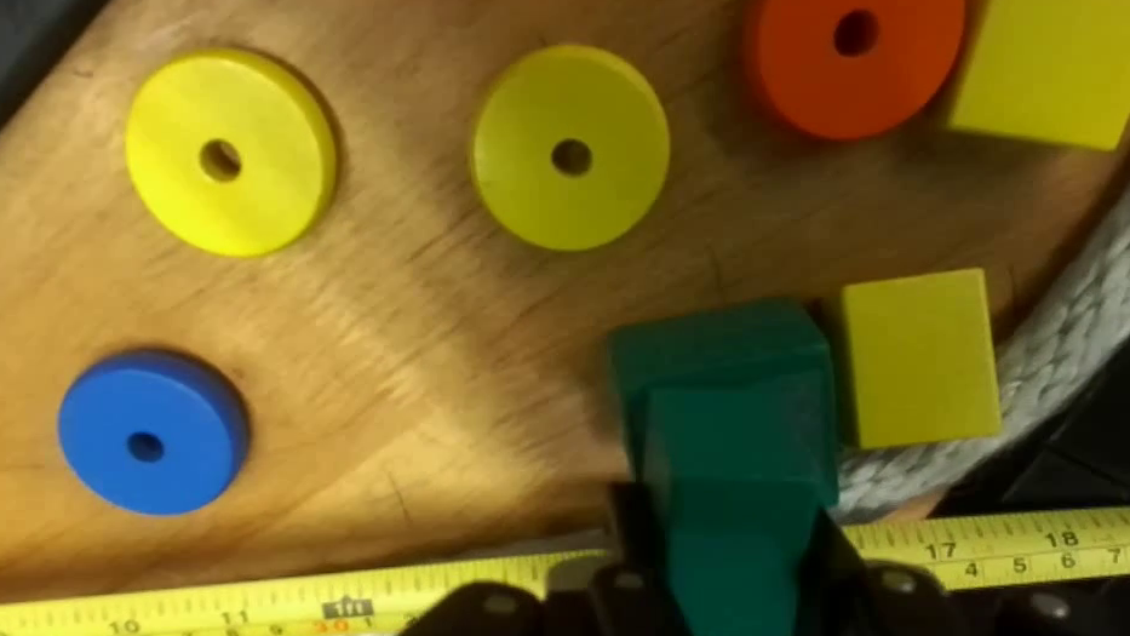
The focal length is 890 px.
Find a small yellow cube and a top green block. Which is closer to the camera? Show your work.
Small yellow cube: at (922, 362), depth: about 17.1 cm
Top green block: at (736, 586), depth: about 14.8 cm
Depths: 14.8 < 17.1
Closer: top green block
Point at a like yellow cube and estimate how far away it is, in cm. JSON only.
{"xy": [1063, 66], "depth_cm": 15.6}
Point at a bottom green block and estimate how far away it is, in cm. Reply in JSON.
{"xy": [718, 331], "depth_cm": 17.7}
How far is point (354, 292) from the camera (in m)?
0.18
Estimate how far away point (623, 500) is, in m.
0.16
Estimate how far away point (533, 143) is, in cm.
16.1
